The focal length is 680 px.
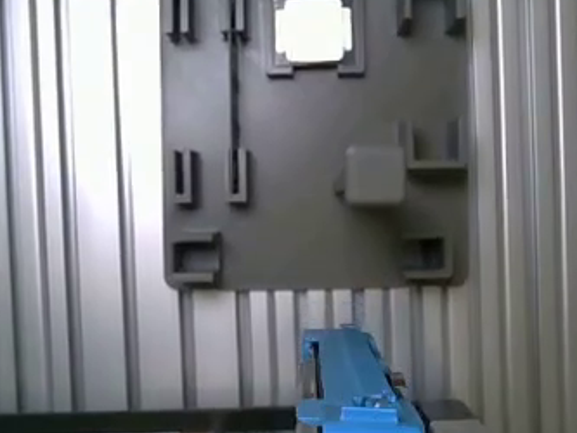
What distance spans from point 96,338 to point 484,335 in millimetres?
269

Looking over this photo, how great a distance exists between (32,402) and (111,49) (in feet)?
0.83

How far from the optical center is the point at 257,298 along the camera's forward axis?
0.47 m

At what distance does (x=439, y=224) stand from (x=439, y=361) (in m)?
0.10

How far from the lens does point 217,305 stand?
18.58 inches

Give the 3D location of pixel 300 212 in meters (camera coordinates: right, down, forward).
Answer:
(0.008, -0.003, 0.465)

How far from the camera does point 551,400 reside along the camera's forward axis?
46.7 cm

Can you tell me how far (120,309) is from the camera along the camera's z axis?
18.62 inches

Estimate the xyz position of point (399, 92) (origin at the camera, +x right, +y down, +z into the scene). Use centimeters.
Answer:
(7.5, -8.4, 46.4)

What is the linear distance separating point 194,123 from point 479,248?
21.3 centimetres

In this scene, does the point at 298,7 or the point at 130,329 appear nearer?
the point at 298,7

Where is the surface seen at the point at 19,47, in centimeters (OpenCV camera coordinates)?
(-18.6, -11.7, 47.5)

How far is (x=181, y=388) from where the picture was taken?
0.47 metres

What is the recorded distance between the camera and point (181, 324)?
47.4 centimetres

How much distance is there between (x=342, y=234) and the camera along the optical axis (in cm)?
46.5

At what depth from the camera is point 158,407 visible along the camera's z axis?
1.546 ft

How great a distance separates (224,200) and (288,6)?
0.14 meters

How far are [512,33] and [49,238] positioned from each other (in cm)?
34.8

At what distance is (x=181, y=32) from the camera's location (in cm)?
44.5

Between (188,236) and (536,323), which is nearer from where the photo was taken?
(188,236)
